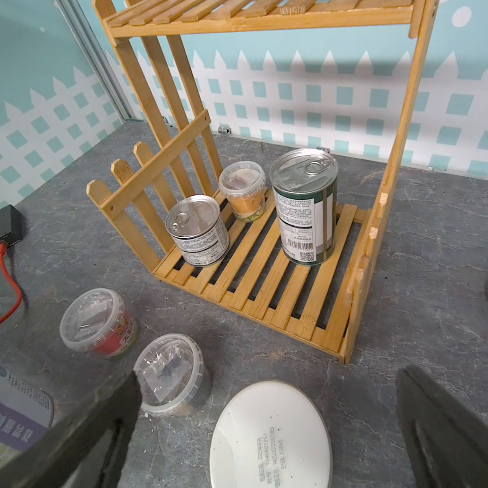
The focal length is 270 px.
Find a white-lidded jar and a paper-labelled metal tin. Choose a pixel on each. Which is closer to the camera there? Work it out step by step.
White-lidded jar: pixel (99, 329), depth ~ 31.7 cm
Paper-labelled metal tin: pixel (194, 222), depth ~ 37.5 cm
Compare the depths: 31.7 < 37.5
Answer: white-lidded jar
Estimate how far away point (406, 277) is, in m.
0.363
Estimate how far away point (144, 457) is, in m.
0.283
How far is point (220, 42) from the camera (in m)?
0.553
